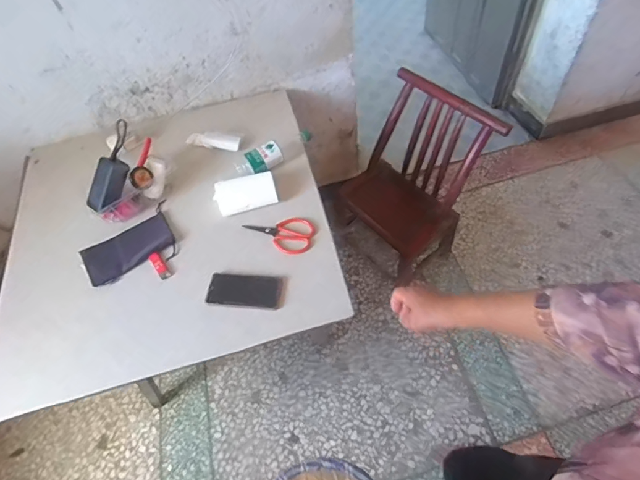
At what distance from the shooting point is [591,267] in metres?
1.44

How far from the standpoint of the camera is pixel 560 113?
1681 mm

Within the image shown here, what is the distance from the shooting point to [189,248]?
99.9 centimetres

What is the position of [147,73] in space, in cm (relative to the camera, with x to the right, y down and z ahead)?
(-47.4, -46.1, 113.7)

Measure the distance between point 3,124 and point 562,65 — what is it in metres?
1.84

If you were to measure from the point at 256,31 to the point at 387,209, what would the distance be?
660 mm

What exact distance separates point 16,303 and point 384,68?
1.81 meters

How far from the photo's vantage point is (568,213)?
1.56 meters

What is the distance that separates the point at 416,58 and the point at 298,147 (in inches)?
50.77

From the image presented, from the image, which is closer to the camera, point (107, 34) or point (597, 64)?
point (107, 34)

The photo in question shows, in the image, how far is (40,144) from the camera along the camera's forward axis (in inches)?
48.24

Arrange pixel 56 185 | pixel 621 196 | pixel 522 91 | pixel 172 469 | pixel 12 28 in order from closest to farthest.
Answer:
pixel 12 28
pixel 56 185
pixel 172 469
pixel 621 196
pixel 522 91

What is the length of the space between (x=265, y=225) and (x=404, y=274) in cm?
67.7

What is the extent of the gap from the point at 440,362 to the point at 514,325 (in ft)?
2.98

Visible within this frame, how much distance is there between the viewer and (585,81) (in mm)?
1643

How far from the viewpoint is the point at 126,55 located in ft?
3.56

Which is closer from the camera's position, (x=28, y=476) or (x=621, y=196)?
(x=28, y=476)

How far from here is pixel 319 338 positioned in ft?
4.70

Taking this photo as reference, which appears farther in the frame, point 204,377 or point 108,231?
point 204,377

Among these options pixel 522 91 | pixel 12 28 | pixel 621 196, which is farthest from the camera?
pixel 522 91

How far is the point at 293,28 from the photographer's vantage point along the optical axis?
111.5cm

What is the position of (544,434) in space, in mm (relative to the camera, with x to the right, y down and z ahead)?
(652, 561, 1204)

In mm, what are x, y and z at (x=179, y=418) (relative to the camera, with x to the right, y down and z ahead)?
(-439, 559, 1360)
